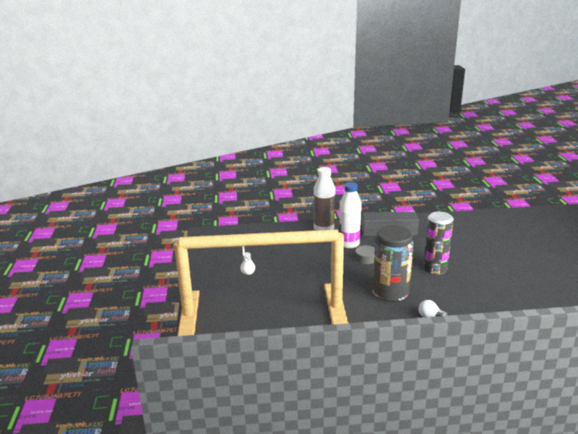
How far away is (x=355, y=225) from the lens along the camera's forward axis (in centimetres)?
140.3

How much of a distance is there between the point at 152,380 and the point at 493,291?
0.767m

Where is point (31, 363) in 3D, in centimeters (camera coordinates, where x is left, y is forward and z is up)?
(90.7, 209.3, -51.5)

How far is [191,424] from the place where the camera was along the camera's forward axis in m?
0.839

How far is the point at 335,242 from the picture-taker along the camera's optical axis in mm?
1124

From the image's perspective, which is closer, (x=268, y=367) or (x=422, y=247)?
(x=268, y=367)

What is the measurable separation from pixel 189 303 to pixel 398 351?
0.492 meters

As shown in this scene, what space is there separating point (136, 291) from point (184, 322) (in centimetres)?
139.7

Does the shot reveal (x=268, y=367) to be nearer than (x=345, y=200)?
Yes

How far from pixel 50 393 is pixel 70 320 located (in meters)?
0.400

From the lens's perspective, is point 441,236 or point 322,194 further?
point 322,194

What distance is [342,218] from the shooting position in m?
1.404

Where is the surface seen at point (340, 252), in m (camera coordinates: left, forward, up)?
(-0.099, 1.134, -0.067)

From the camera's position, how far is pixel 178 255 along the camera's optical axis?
1.114m

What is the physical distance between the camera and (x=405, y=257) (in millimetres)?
1179

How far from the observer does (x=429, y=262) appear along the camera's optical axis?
51.36 inches

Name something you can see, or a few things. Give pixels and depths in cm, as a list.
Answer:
- bottle [324,201]: 146.0 cm
- jar [392,262]: 118.0 cm
- block [389,219]: 145.9 cm

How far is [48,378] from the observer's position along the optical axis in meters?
2.022
